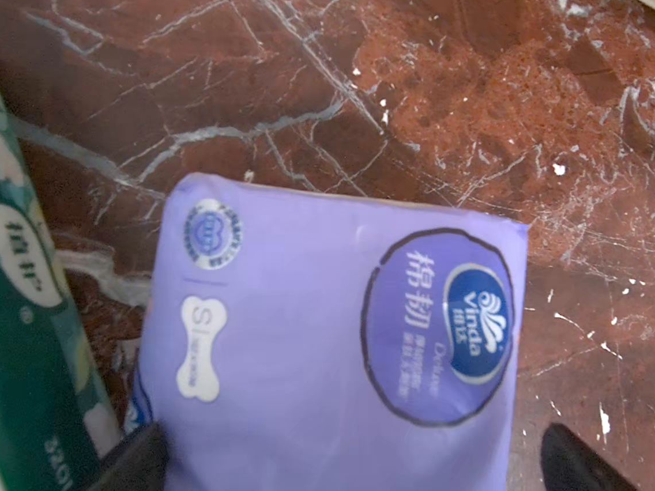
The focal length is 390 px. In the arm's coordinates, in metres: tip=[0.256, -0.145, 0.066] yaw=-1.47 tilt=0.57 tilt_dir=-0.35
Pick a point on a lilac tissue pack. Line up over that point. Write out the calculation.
Lilac tissue pack: at (332, 337)
Spot straight below the gripper: (356, 446)
Offset right in the picture ≈ -0.007 m
Offset up in the picture ≈ 0.026 m
Picture right, in the arm's axes = (cos(yaw), sin(yaw)) = (cos(-1.47), sin(-1.47)) = (0.101, -0.995)
Picture up, in the arm's axes = (-sin(yaw), cos(yaw)) = (0.995, 0.101)
Move = offset right * picture right + offset up * picture up = -0.007 * (0.101, -0.995) + 0.026 * (0.995, 0.101) = (0.025, 0.010) m
New position = tip + move = (0.256, -0.145) + (0.025, 0.010) = (0.281, -0.135) m
Distance to move = sqrt(0.025^2 + 0.010^2) = 0.027 m
Lined up before moving (within 0.02 m)? 0.027 >= 0.02, so no
